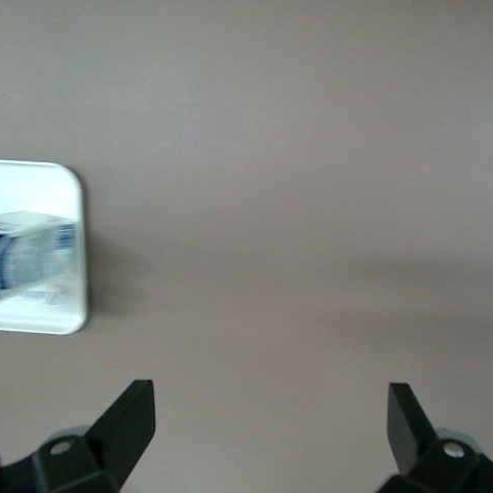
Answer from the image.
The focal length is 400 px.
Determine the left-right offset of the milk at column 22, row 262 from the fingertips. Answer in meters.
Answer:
left 0.28m
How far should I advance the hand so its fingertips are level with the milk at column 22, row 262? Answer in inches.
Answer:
10in
